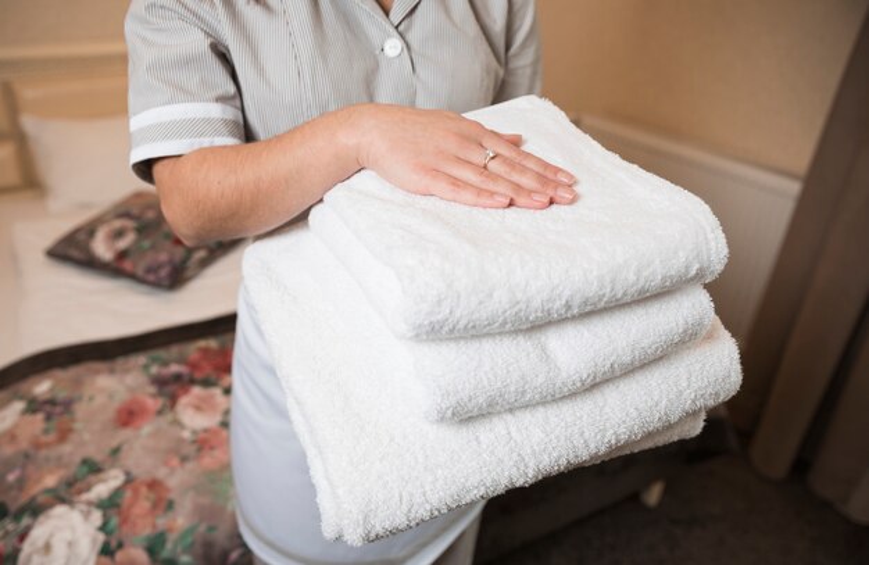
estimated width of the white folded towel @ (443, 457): 300 mm.
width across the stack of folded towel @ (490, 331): 327 mm.
